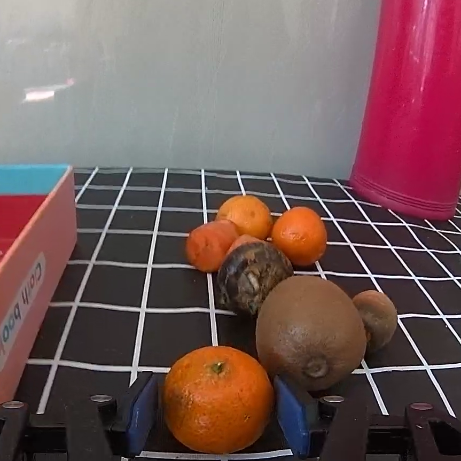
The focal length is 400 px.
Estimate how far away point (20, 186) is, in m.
0.244
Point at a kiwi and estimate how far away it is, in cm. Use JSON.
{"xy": [311, 331], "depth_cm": 15.5}
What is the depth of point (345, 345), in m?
0.153
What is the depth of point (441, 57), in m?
0.295
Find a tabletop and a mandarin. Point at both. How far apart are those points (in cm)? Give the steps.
Tabletop: pixel (456, 322), depth ≈ 22.9 cm
Mandarin: pixel (217, 400), depth ≈ 12.4 cm
Gap across the image ≈ 15.9 cm
Depth gap = 22.9 − 12.4 = 10.5 cm
Straight-line distance = √(gap across the image² + depth gap²) = √(15.9² + 10.5²) = 19.1 cm
